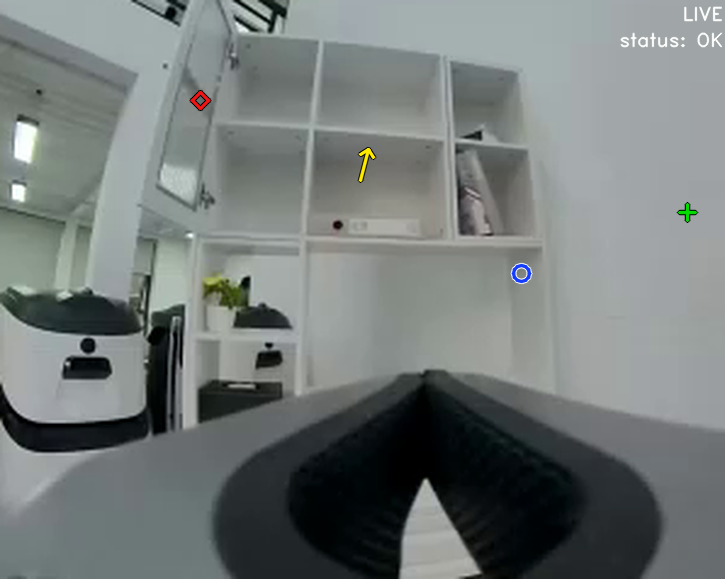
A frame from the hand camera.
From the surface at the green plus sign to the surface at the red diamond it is 1.463 m.
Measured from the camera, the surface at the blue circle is 1.157 m away.
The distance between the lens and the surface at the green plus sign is 0.880 m.
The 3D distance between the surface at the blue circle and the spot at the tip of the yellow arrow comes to 0.651 m.
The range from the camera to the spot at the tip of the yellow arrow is 1.093 m.
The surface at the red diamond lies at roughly 0.816 m from the camera.
